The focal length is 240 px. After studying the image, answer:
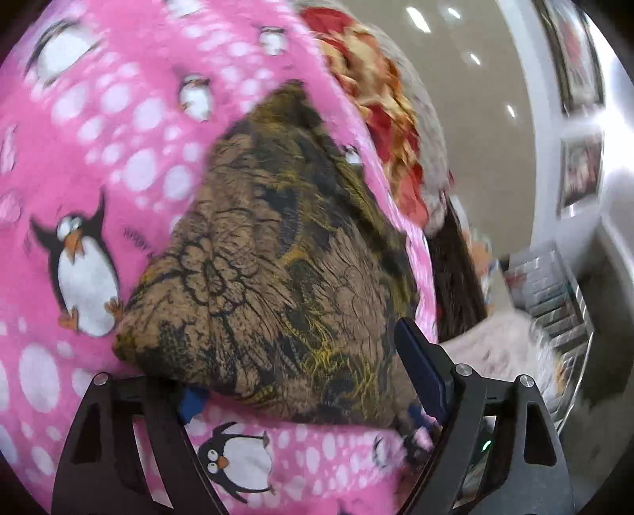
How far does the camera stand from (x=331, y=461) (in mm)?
145

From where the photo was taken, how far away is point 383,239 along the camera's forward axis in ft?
1.003

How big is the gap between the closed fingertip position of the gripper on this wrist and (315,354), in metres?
0.035

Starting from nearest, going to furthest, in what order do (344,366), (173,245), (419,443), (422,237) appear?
(173,245) < (344,366) < (419,443) < (422,237)

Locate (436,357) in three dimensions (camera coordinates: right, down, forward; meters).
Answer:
(0.048, 0.038, 0.081)

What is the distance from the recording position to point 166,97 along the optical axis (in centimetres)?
10.8

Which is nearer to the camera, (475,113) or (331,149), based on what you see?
(331,149)

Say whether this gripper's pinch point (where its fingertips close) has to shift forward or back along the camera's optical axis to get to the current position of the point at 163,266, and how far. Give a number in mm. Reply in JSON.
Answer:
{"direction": "back", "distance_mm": 54}

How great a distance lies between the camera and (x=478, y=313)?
1085 millimetres

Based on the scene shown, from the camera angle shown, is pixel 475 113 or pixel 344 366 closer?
pixel 344 366

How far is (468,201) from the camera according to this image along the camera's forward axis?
1490mm

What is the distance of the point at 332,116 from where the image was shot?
0.267m

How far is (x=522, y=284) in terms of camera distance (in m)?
2.081

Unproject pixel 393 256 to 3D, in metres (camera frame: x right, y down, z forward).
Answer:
(0.110, -0.004, 0.324)

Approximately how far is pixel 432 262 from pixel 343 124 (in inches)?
52.69

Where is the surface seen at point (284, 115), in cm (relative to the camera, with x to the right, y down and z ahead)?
(-2.7, -13.9, 20.5)

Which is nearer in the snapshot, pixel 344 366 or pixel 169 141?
pixel 169 141

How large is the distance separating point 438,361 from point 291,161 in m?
0.180

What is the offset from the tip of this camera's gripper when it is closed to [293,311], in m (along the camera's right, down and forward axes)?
(-0.012, -0.003, 0.017)

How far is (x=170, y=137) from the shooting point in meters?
0.113

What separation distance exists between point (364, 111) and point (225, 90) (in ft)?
1.258

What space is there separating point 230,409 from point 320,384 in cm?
6.4

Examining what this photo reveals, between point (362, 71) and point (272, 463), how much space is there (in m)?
0.788

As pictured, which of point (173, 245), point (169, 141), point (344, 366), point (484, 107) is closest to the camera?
point (173, 245)

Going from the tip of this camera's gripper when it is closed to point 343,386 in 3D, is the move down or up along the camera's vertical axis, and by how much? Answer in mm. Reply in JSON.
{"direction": "down", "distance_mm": 62}

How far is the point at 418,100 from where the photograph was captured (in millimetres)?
802

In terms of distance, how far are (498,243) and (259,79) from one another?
7.993 feet
